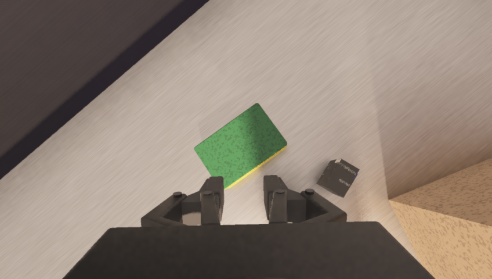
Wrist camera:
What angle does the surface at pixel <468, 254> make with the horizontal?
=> 90°.
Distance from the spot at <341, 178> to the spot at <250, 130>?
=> 10.3cm.
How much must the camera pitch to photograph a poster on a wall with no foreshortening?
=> 80°.
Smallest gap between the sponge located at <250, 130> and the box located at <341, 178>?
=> 5.1cm.
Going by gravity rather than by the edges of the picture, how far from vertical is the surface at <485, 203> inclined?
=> 0°.
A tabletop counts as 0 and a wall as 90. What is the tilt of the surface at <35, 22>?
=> 90°.
